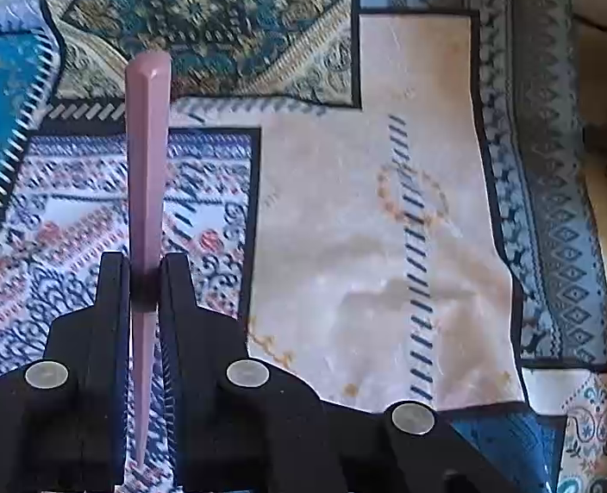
Measured from the camera, the pink chopstick seen at (147, 173) is 9.6 cm away.
The depth of the surface at (56, 96) is 37.2 cm.
Of the surface at (281, 432) and the surface at (222, 59), the more remote from the camera is the surface at (222, 59).
From the surface at (503, 78) to the pink chopstick seen at (147, 173) it is 33.6 cm.
The estimated distance from the surface at (263, 201) to the surface at (500, 174) is 17.2 cm.
